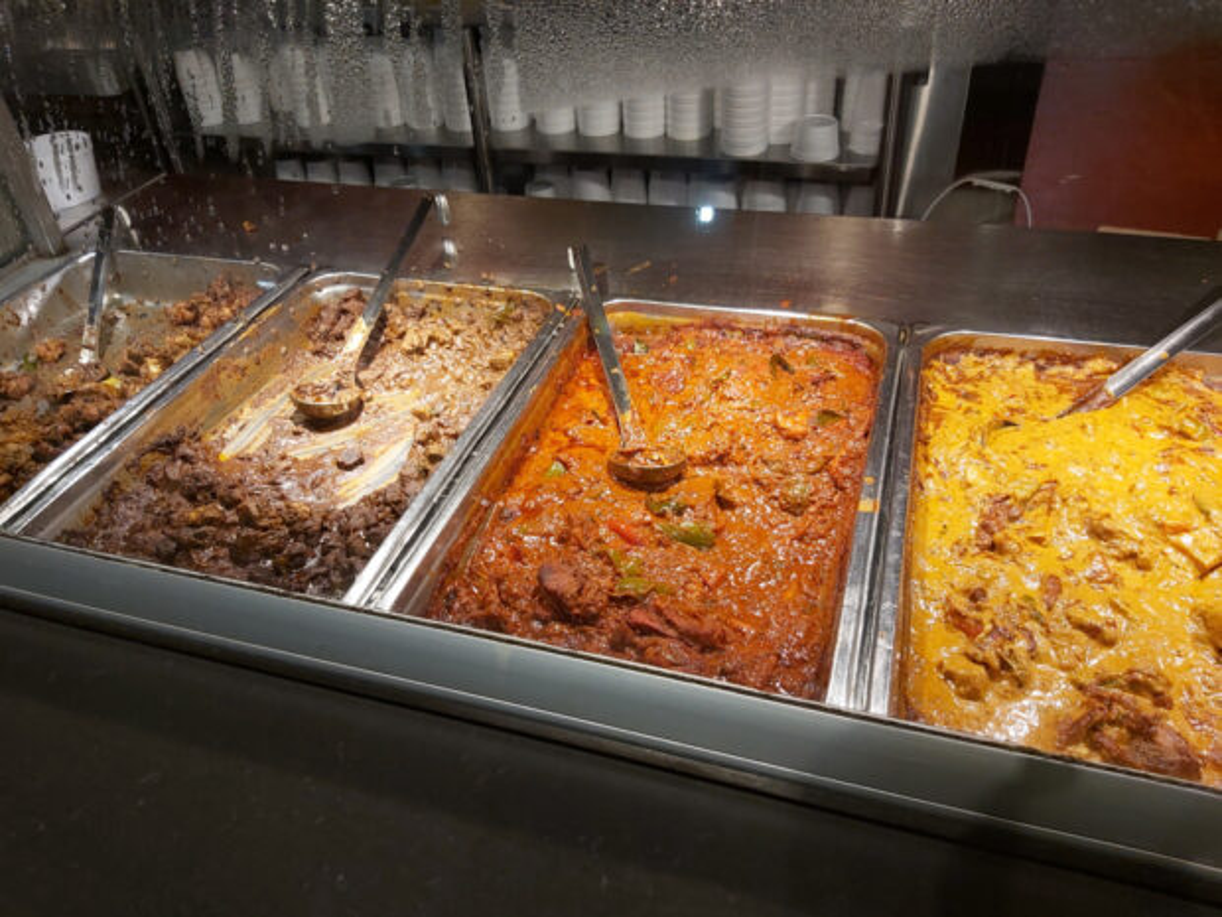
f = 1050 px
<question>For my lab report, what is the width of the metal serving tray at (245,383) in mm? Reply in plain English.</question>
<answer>The physical width of the metal serving tray at (245,383) comes out to 268 millimetres.</answer>
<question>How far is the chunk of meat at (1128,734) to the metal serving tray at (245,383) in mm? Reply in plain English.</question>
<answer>Going straight from the chunk of meat at (1128,734) to the metal serving tray at (245,383) covers 796 millimetres.</answer>
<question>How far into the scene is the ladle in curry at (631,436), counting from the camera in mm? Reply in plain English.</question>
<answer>The camera sees the ladle in curry at (631,436) at a depth of 872 millimetres.</answer>
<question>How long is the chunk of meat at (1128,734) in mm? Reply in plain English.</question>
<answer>Judging from the image, the chunk of meat at (1128,734) is about 82 millimetres long.</answer>
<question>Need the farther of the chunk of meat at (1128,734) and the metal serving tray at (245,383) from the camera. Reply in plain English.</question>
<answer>Of the chunk of meat at (1128,734) and the metal serving tray at (245,383), the one sitting further away is the metal serving tray.</answer>
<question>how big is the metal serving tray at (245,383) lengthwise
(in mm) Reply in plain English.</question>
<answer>At its longest, the metal serving tray at (245,383) measures roughly 538 millimetres.</answer>
